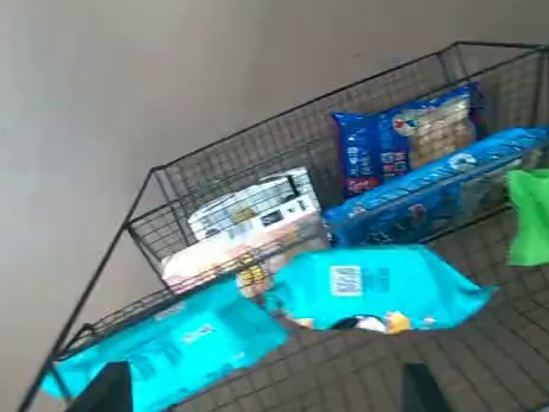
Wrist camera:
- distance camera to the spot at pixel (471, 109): 0.563 m
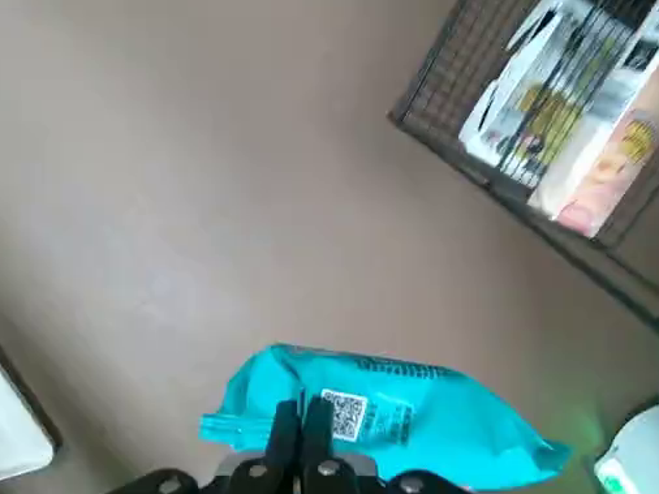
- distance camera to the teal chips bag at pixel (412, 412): 0.162 m
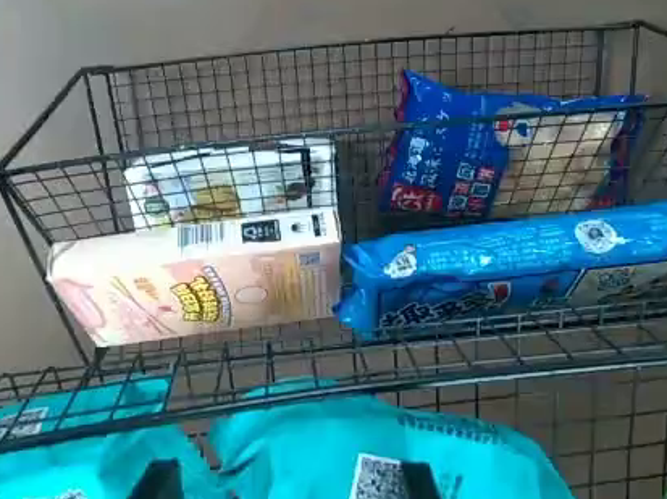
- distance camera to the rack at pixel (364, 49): 0.500 m
